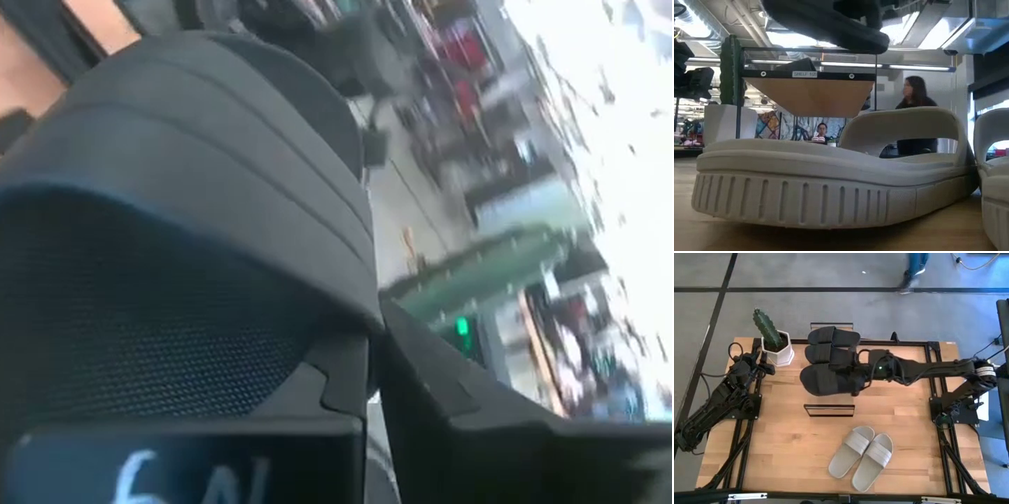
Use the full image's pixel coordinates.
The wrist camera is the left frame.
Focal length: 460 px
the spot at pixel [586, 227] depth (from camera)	4.16 m.
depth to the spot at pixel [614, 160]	4.07 m.
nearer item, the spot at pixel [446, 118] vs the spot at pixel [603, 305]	The spot at pixel [603, 305].
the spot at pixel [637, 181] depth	3.89 m.
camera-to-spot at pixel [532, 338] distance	3.56 m.
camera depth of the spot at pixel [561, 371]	3.49 m.
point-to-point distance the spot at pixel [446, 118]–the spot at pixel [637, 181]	1.86 m.
